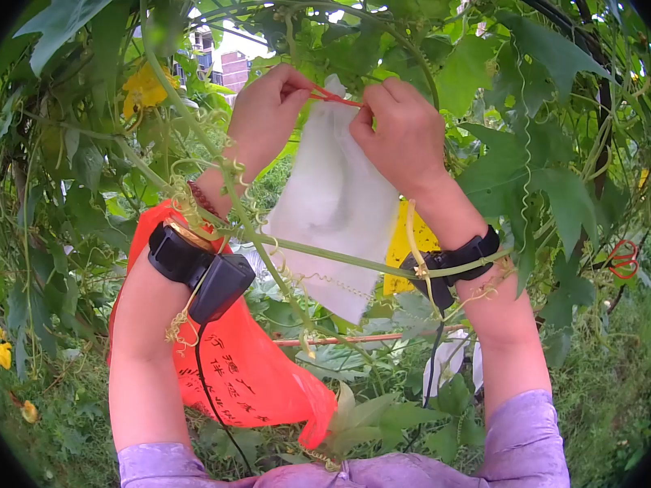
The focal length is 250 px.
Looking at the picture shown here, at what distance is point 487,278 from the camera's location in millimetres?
201

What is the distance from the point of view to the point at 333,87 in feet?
0.711

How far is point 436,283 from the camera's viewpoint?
0.745 feet

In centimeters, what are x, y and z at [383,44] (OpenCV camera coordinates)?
(7.1, -24.9, 23.4)

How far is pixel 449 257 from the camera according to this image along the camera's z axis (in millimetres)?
223

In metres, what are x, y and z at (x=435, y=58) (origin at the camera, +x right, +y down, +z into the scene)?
(0.149, -0.252, 0.247)

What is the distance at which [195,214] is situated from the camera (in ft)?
0.461

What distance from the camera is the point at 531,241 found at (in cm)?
17.7

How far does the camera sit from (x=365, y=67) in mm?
238

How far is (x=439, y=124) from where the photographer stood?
0.599 feet

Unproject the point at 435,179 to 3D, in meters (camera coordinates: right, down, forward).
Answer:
(0.096, -0.056, 0.198)

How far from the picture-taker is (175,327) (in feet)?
0.591
